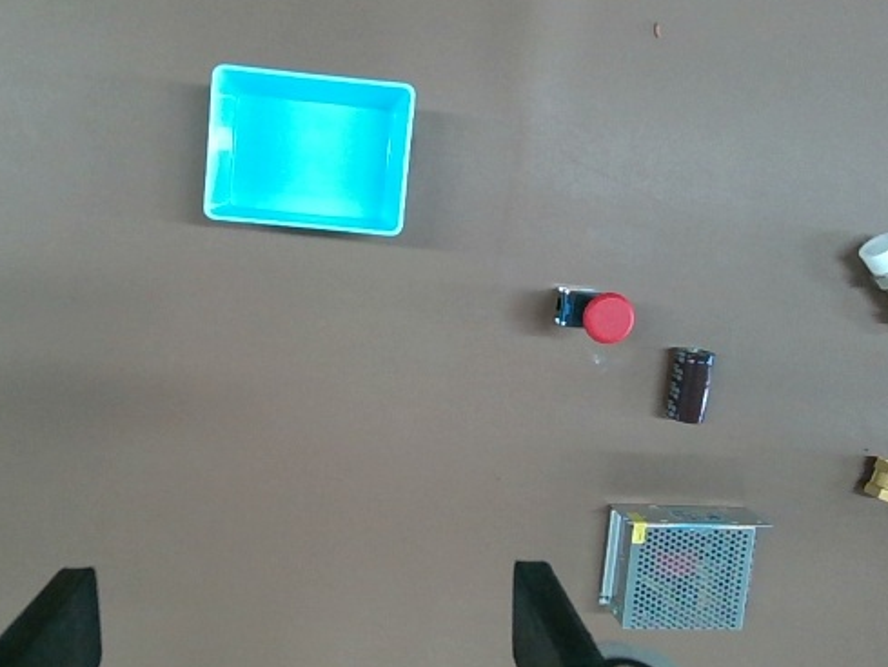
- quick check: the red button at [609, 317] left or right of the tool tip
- Right
